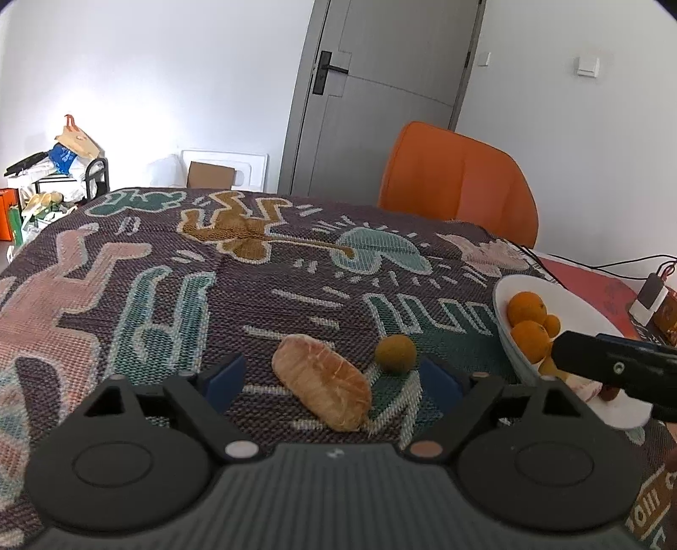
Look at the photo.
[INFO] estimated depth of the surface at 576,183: 79.6 centimetres
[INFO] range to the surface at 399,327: 24.3 centimetres
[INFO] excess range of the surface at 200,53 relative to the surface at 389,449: 107.7 centimetres
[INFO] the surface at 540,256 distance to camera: 52.8 centimetres
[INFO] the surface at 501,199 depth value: 74.3 centimetres
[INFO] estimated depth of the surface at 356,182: 165.6 centimetres
